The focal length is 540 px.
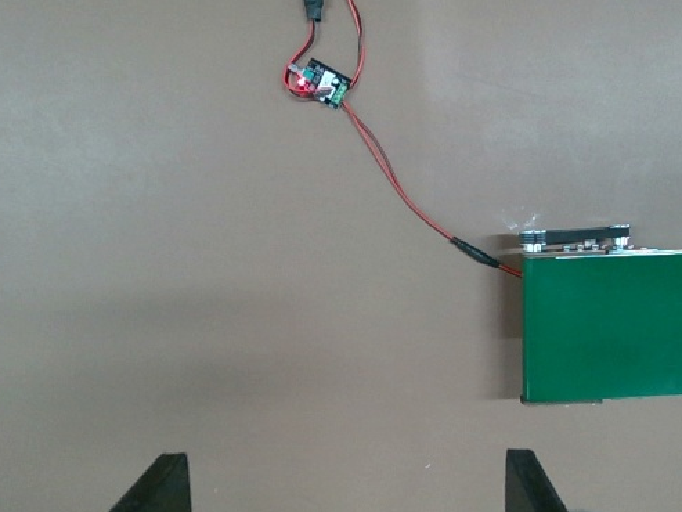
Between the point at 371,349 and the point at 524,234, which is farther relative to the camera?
the point at 371,349

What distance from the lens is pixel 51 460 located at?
65.1cm

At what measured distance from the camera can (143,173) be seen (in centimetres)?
60.2

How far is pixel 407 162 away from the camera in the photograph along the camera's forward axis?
58.0cm

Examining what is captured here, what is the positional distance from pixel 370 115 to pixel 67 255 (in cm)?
37.0

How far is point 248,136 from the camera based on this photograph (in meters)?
0.589

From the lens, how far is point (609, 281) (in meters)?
0.511

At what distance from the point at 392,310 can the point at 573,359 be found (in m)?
0.198

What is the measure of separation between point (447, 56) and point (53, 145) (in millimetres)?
436

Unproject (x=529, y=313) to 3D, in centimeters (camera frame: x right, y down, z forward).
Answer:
(18.9, 5.8, 52.4)

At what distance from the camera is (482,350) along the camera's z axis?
0.600 m

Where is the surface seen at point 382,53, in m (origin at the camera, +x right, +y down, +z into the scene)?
(0.045, -0.215, 0.568)

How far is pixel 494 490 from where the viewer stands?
620 millimetres

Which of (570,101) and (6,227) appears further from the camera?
(6,227)

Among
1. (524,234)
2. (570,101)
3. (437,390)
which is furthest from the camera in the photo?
(437,390)

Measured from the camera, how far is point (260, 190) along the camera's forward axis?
1.954 ft

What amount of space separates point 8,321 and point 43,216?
0.128 metres

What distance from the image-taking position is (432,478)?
0.623 metres

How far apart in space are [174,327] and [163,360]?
0.042 metres

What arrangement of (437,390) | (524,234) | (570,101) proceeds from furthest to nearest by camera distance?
(437,390)
(570,101)
(524,234)

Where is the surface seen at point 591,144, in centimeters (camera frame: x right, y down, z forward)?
(27.3, -12.2, 56.3)

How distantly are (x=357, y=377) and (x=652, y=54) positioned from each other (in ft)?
1.568

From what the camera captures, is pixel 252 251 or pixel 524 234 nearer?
pixel 524 234
